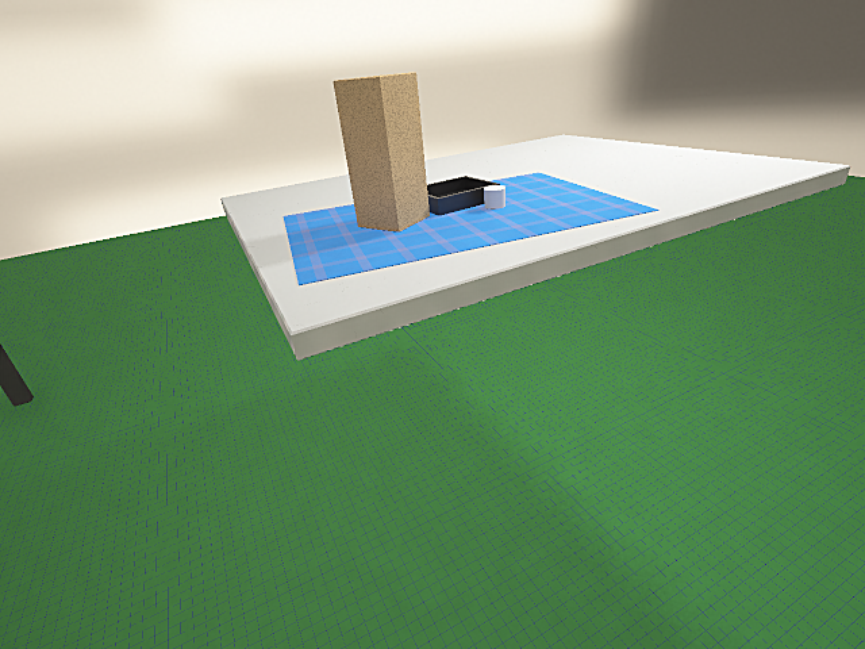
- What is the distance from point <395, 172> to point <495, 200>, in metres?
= 0.155
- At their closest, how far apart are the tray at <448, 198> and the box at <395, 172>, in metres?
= 0.010
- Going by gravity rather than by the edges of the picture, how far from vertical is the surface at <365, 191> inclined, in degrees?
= 0
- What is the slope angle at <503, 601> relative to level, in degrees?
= 0
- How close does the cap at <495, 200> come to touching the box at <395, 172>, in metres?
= 0.081
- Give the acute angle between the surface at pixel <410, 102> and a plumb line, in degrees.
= 0
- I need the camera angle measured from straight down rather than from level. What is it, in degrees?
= 61
